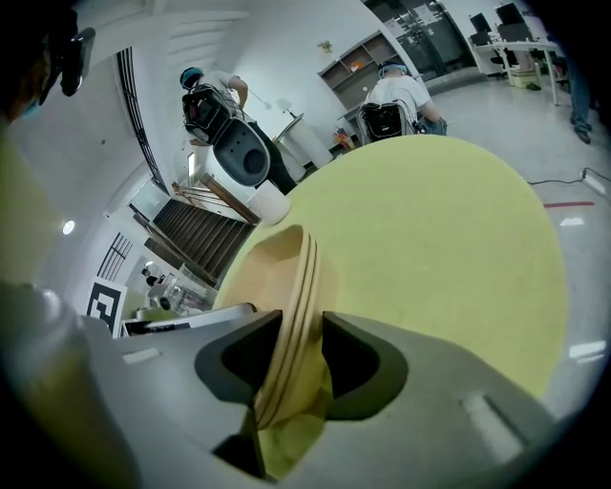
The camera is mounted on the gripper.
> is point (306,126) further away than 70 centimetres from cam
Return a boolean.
True
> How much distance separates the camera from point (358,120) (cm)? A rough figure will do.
~77 centimetres.
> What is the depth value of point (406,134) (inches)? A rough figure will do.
~24 inches.
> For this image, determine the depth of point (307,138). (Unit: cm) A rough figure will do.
~157 centimetres.
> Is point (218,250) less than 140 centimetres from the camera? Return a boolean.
False
